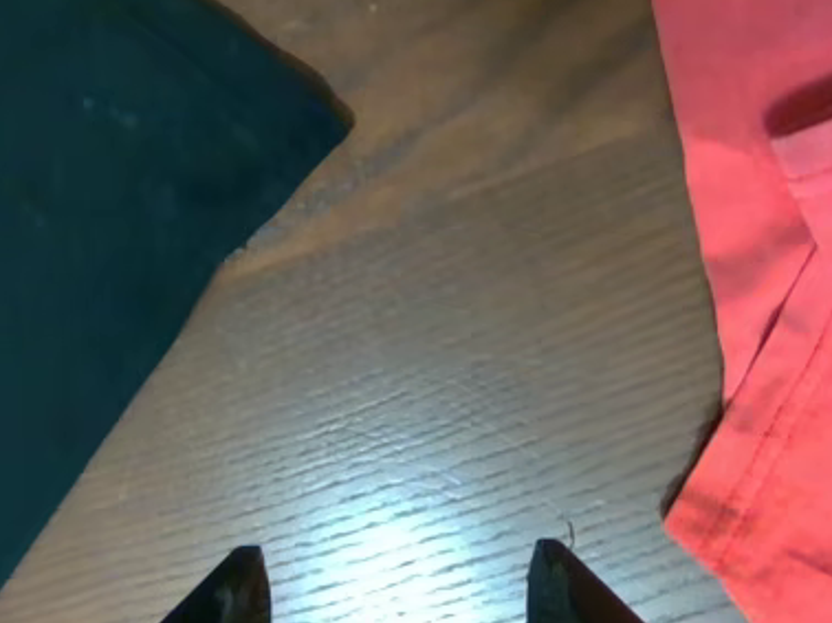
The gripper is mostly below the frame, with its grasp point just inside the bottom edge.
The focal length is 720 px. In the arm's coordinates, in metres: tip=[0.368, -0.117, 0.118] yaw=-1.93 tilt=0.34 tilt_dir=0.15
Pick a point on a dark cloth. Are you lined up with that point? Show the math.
Dark cloth: pixel (7, 139)
Going straight down, the gripper lands at: (467, 399)
Gap right in the image ≈ -0.154 m
Gap up in the image ≈ 0.081 m
Image right, in the arm's axes = (cos(yaw), sin(yaw)) = (cos(-1.93), sin(-1.93)) = (-0.352, -0.936)
Image up, in the arm's axes = (-sin(yaw), cos(yaw)) = (0.936, -0.352)
Move = gap right × image right + gap up × image up = -0.154 × (-0.352, -0.936) + 0.081 × (0.936, -0.352) = (0.130, 0.116) m
Goal = tip + move = (0.368, -0.117) + (0.130, 0.116) = (0.498, -0.001) m
Distance to move = √(0.130² + 0.116²) = 0.174 m
Lined up (within 0.02 m)? 0.174 ≥ 0.02, so no
